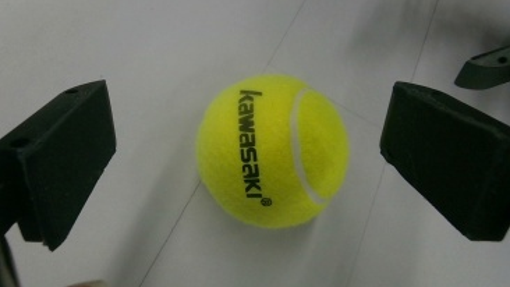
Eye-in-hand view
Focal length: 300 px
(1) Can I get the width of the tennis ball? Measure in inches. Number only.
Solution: 2.3
